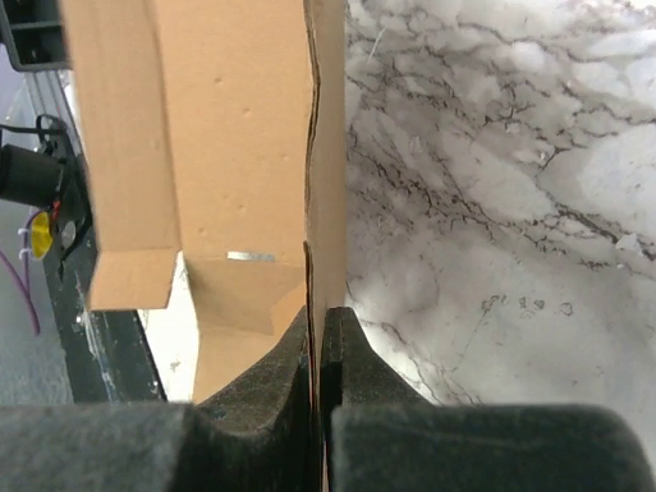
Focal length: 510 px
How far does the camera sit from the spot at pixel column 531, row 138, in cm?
About 23.8 cm from the camera.
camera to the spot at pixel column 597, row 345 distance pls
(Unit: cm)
Looks like 20.4 cm.
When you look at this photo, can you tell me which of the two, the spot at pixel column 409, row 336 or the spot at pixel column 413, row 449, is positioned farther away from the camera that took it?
The spot at pixel column 409, row 336 is farther.
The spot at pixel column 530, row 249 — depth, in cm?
It's roughly 23.0 cm from the lens.
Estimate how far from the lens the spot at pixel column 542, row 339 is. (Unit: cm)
The depth is 21.9 cm.
